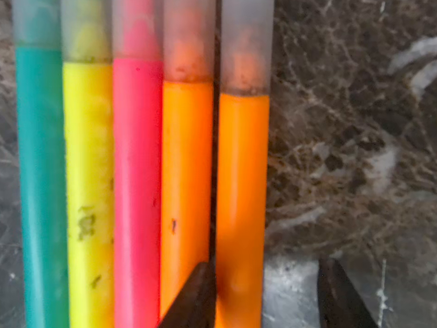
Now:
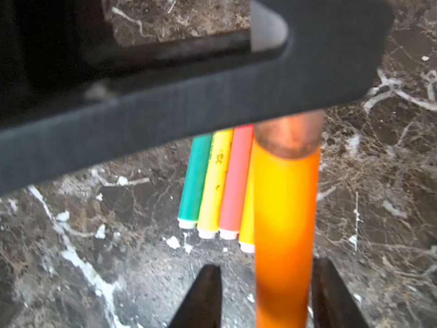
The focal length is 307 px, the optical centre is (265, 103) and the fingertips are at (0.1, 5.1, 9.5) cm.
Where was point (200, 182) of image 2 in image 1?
[59, 269]
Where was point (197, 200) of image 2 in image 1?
[58, 305]
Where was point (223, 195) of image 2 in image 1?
[110, 291]
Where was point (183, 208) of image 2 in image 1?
[31, 315]
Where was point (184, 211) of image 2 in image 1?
[34, 324]
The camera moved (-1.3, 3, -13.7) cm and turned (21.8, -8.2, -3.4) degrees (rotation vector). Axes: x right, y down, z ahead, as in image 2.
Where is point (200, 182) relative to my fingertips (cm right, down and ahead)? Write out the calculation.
In image 1: (59, 269)
Lens distortion: small
With the camera's turn undone = (59, 269) rotated by (-21.8, 8.2, 3.4) degrees = (48, 422)
Disparity in y = 422 - 182 = 240 px
Pixels from centre = 422 - 103 = 319 px
Depth = (focal length * move down - pixels from centre * move ahead) / disparity = (307 * 3 - 319 * (-13.7)) / 240 = (921 - (-4370.3)) / 240 = 5291.3 / 240 = 22.0 cm
Right of the camera: about -4.7 cm
Down from the camera: about 5.3 cm
Offset = (right, down, depth) - fingertips = (-4.7, 5.3, 22.0) - (0.1, 5.1, 9.5) = (-4.8, 0.2, 12.5) cm
Between the fingers? no
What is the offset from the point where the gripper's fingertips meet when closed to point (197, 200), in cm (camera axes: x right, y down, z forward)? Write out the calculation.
In image 1: (58, 305)
Lens distortion: small
With the camera's turn undone = (58, 305) rotated by (-21.8, 8.2, 3.4) degrees = (31, 482)
Disparity in y = 482 - 200 = 282 px
Pixels from centre = 482 - 103 = 379 px
Depth = (focal length * move down - pixels from centre * move ahead) / disparity = (307 * 3 - 379 * (-13.7)) / 282 = (921 - (-5192.3)) / 282 = 6113.3 / 282 = 21.7 cm
Right of the camera: about -4.9 cm
Down from the camera: about 6.4 cm
Offset = (right, down, depth) - fingertips = (-4.9, 6.4, 21.7) - (0.1, 5.1, 9.5) = (-5.0, 1.3, 12.2) cm
Between the fingers? no
